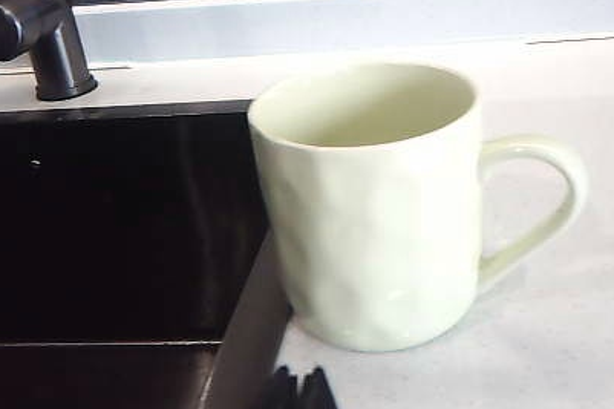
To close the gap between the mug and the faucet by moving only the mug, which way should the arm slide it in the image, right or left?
Left

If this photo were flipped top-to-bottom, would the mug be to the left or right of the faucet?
Right

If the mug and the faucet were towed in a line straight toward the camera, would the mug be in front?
Yes

